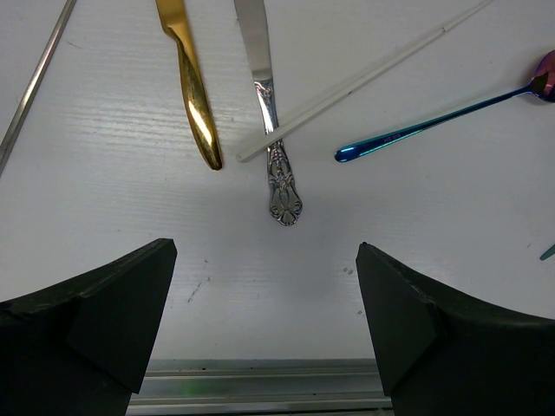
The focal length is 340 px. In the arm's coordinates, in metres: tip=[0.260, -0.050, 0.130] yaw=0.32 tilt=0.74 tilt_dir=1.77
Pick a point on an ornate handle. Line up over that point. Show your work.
Ornate handle: pixel (286, 204)
Spot straight below the gripper: (253, 208)
Error right in the picture ≈ 0.026 m
Error up in the picture ≈ 0.005 m
Picture right, in the arm's axes = (cos(yaw), sin(yaw)) = (cos(0.32), sin(0.32)) = (0.949, 0.315)
Picture up, in the arm's axes = (-sin(yaw), cos(yaw)) = (-0.315, 0.949)
Move = error right · picture right + error up · picture up = 0.026 · (0.949, 0.315) + 0.005 · (-0.315, 0.949) = (0.023, 0.013) m
Target = tip + move = (0.260, -0.050) + (0.023, 0.013) = (0.283, -0.037) m
Distance to move = √(0.023² + 0.013²) = 0.026 m
Lined up before moving (within 0.02 m)? 0.026 ≥ 0.02, so no
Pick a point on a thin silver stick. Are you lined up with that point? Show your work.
Thin silver stick: pixel (14, 129)
Spot straight below the gripper: (253, 208)
Error right in the picture ≈ -0.172 m
Error up in the picture ≈ 0.060 m
Picture right, in the arm's axes = (cos(yaw), sin(yaw)) = (cos(0.32), sin(0.32)) = (0.949, 0.315)
Picture up, in the arm's axes = (-sin(yaw), cos(yaw)) = (-0.315, 0.949)
Move = error right · picture right + error up · picture up = -0.172 · (0.949, 0.315) + 0.060 · (-0.315, 0.949) = (-0.182, 0.003) m
Target = tip + move = (0.260, -0.050) + (-0.182, 0.003) = (0.078, -0.047) m
Distance to move = √((-0.182)² + 0.003²) = 0.182 m
Lined up (within 0.02 m)? 0.182 ≥ 0.02, so no
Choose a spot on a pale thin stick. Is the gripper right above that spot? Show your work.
Pale thin stick: pixel (326, 99)
Spot straight below the gripper: (253, 208)
Error right in the picture ≈ 0.056 m
Error up in the picture ≈ 0.085 m
Picture right, in the arm's axes = (cos(yaw), sin(yaw)) = (cos(0.32), sin(0.32)) = (0.949, 0.315)
Picture up, in the arm's axes = (-sin(yaw), cos(yaw)) = (-0.315, 0.949)
Move = error right · picture right + error up · picture up = 0.056 · (0.949, 0.315) + 0.085 · (-0.315, 0.949) = (0.026, 0.098) m
Target = tip + move = (0.260, -0.050) + (0.026, 0.098) = (0.286, 0.048) m
Distance to move = √(0.026² + 0.098²) = 0.101 m
Lined up (within 0.02 m)? 0.101 ≥ 0.02, so no
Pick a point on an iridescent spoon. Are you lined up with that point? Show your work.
Iridescent spoon: pixel (540, 87)
Spot straight below the gripper: (253, 208)
Error right in the picture ≈ 0.222 m
Error up in the picture ≈ 0.097 m
Picture right, in the arm's axes = (cos(yaw), sin(yaw)) = (cos(0.32), sin(0.32)) = (0.949, 0.315)
Picture up, in the arm's axes = (-sin(yaw), cos(yaw)) = (-0.315, 0.949)
Move = error right · picture right + error up · picture up = 0.222 · (0.949, 0.315) + 0.097 · (-0.315, 0.949) = (0.180, 0.162) m
Target = tip + move = (0.260, -0.050) + (0.180, 0.162) = (0.440, 0.112) m
Distance to move = √(0.180² + 0.162²) = 0.242 m
Lined up (within 0.02 m)? 0.242 ≥ 0.02, so no
